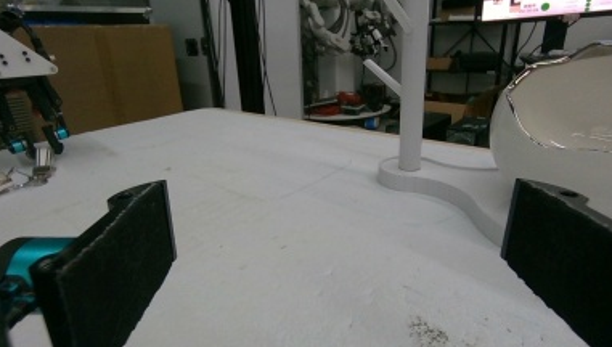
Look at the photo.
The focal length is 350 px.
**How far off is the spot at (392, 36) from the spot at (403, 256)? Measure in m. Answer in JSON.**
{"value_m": 3.20}

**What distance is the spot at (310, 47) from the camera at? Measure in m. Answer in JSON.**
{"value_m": 2.95}

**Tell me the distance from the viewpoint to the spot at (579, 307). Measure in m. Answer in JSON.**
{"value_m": 0.07}

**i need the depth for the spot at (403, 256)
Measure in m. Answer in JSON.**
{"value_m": 0.22}

